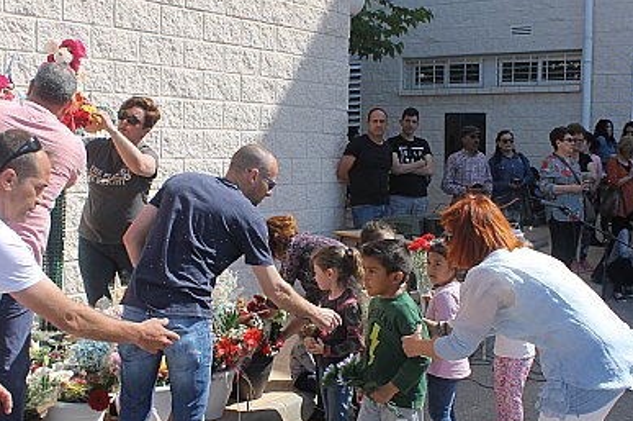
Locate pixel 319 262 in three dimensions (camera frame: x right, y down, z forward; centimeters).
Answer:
(2, 28, 522)

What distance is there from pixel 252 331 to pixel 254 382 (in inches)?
17.3

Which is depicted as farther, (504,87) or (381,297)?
(504,87)

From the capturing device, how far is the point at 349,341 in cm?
538

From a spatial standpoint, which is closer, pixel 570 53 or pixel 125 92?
pixel 125 92

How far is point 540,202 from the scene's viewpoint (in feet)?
39.3

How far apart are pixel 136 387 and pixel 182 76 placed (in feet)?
12.5

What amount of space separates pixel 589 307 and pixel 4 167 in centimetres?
232

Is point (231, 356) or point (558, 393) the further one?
point (231, 356)

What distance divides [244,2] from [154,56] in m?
1.21

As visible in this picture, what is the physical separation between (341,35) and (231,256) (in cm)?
538

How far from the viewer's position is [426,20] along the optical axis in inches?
632

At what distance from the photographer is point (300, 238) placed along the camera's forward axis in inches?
229

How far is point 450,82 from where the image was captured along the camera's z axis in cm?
1773

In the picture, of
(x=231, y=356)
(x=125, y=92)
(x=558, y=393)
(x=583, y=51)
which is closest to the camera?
(x=558, y=393)

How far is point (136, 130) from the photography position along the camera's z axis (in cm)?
615

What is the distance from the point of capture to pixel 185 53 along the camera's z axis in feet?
25.9

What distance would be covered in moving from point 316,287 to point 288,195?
342cm

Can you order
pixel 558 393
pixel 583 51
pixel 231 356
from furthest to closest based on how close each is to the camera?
pixel 583 51, pixel 231 356, pixel 558 393

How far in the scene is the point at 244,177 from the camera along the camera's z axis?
4704mm

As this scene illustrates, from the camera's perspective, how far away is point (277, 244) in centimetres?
584

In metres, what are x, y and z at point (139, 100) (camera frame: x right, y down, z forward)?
(-1.12, -0.69, 6.11)

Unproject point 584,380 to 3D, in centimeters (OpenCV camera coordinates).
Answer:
(105, 67, 379)
